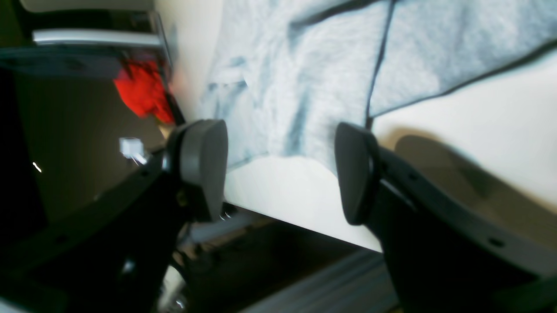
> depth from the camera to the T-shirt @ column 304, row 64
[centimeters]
Looks like 18.7 cm.
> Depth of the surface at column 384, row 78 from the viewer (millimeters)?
131 mm from the camera.
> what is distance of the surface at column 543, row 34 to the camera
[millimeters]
That's 75 mm.
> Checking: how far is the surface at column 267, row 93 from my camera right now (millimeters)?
The depth is 251 mm.
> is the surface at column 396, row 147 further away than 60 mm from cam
yes
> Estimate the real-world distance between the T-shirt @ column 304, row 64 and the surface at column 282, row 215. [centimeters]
~19.4 cm
